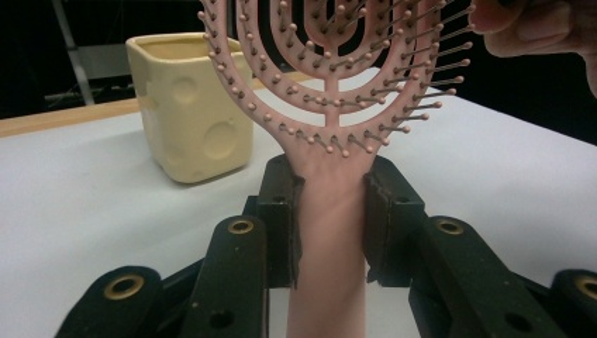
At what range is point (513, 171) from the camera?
1.102ft

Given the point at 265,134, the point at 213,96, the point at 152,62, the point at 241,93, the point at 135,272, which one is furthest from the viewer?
the point at 265,134

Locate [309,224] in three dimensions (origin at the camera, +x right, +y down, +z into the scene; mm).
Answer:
(3, 17, 94)

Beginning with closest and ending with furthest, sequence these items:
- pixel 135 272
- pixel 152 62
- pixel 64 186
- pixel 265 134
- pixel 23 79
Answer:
pixel 135 272
pixel 152 62
pixel 64 186
pixel 265 134
pixel 23 79

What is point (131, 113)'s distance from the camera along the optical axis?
0.377 meters

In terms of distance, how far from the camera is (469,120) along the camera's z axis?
0.440m

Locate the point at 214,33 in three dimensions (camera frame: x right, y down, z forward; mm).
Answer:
(-22, -35, 78)

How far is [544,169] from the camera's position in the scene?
343 millimetres

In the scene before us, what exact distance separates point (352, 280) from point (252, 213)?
1.48 inches

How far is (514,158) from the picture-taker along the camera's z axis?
36.0cm

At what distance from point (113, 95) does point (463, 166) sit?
199.3 cm

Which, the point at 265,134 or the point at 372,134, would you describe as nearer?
the point at 372,134

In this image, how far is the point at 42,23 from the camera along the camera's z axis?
1248mm

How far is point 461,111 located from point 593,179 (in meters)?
0.180

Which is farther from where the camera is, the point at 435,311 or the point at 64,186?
the point at 64,186

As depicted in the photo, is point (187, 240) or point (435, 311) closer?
point (435, 311)

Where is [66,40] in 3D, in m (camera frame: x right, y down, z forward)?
(-0.990, -0.552, 1.294)

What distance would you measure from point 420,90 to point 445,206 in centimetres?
22.4

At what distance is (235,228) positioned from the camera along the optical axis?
7.2 centimetres

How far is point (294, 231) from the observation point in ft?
0.271

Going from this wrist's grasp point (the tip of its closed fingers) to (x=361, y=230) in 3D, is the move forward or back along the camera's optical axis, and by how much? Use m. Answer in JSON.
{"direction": "back", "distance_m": 0.019}

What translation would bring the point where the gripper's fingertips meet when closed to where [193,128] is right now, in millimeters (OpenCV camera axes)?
(-90, -39, 122)

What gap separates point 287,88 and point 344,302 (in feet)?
0.215

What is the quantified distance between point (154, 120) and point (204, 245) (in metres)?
0.108

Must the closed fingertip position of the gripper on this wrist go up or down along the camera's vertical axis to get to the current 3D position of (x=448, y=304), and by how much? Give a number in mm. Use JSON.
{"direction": "down", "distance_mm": 18}

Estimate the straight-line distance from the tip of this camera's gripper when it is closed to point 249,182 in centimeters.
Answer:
17.7

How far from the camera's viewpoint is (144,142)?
322mm
